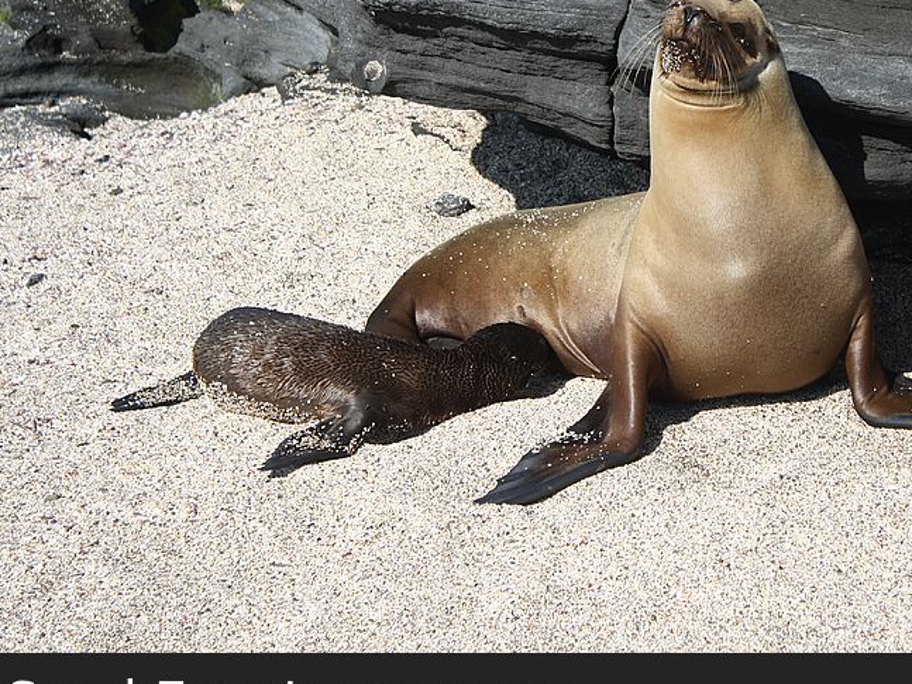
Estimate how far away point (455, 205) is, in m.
6.59
